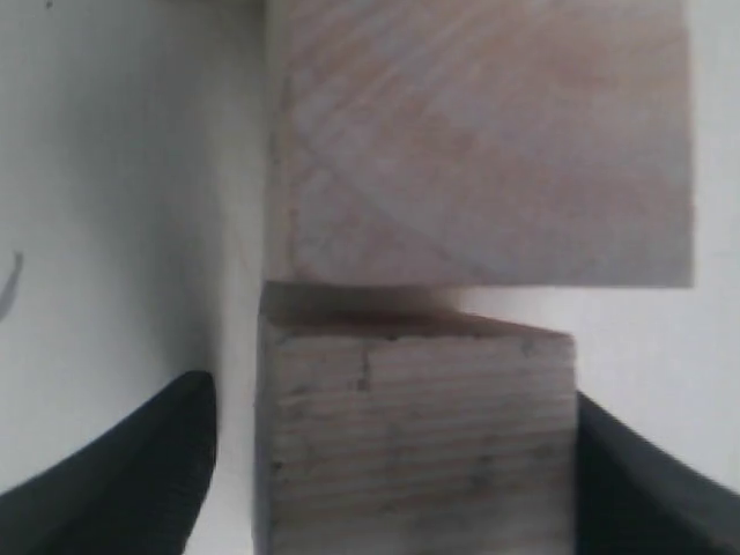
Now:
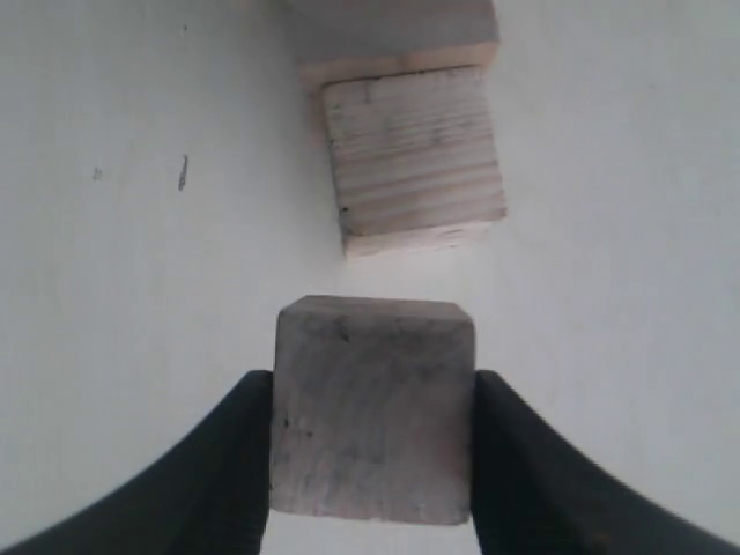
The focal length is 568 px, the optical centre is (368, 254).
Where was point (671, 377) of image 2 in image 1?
out of view
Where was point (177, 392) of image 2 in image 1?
out of view
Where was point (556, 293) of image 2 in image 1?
hidden
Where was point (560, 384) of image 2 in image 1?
out of view
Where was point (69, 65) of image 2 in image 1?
out of view
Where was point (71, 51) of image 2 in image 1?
out of view
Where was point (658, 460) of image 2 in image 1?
out of view
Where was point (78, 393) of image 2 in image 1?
out of view
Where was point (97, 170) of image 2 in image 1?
out of view
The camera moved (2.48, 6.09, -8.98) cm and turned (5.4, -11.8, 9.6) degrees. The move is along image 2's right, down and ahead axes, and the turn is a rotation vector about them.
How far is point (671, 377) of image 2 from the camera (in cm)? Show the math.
In image 1: out of view, so can't triangulate
Depth ≈ 22.3 cm
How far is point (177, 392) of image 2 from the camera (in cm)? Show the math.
In image 1: out of view, so can't triangulate
Depth ≈ 21.8 cm
